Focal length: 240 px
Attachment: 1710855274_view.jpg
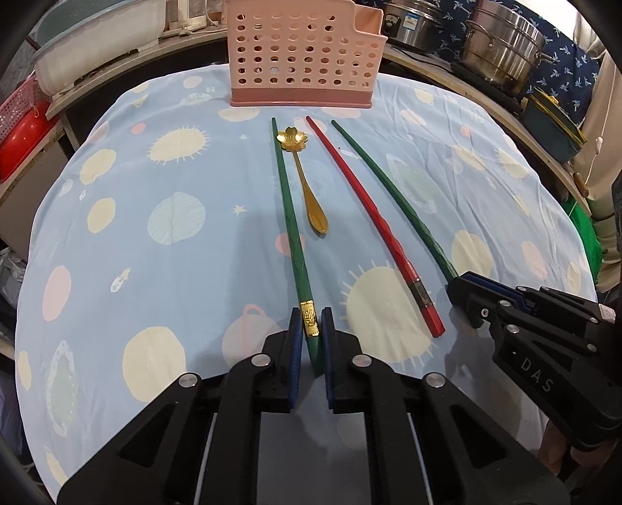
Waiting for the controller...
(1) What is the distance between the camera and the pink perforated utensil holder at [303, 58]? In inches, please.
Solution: I'd say 8.0 inches.
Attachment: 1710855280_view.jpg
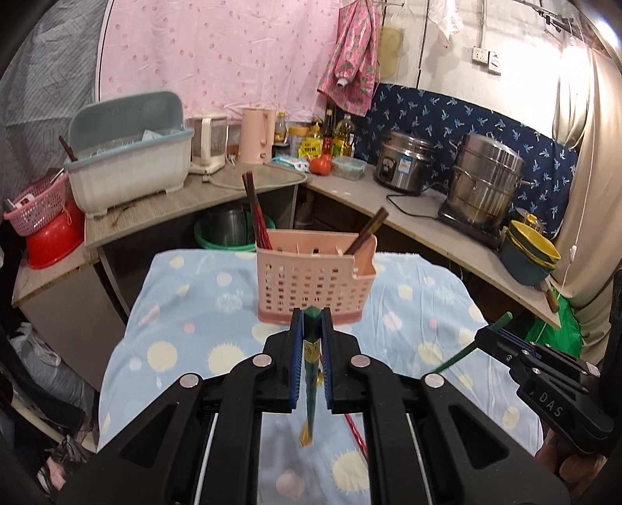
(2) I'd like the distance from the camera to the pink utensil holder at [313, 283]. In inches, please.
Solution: 13.7 inches.
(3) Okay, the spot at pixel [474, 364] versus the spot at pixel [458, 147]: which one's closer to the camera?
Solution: The spot at pixel [474, 364].
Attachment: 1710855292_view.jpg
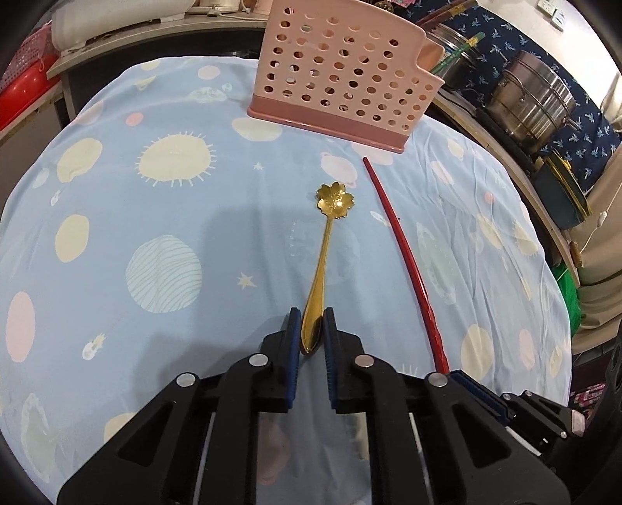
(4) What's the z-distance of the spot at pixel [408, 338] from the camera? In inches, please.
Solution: That's 5.5 inches.
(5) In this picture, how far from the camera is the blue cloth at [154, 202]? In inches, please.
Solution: I'd estimate 5.2 inches.
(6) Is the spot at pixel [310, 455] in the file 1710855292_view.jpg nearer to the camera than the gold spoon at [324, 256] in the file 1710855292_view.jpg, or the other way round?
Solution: Closer: the spot at pixel [310, 455] in the file 1710855292_view.jpg
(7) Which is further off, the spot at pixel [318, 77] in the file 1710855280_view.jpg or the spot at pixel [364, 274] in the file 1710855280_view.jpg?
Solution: The farther one is the spot at pixel [318, 77] in the file 1710855280_view.jpg.
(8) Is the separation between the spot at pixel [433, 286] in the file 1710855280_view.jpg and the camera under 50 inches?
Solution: yes
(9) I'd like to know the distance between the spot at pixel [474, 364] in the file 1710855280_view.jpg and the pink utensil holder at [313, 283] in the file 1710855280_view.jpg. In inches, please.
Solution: About 13.7 inches.
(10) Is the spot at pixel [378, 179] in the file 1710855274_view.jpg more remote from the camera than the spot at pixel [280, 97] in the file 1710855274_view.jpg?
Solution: no
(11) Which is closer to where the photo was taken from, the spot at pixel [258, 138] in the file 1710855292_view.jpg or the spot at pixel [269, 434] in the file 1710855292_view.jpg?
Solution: The spot at pixel [269, 434] in the file 1710855292_view.jpg is nearer.
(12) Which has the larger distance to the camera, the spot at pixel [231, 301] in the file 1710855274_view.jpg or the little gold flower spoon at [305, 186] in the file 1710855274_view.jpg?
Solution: It's the little gold flower spoon at [305, 186] in the file 1710855274_view.jpg.
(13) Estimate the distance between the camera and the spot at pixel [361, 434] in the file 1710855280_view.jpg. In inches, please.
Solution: 9.7 inches, roughly.
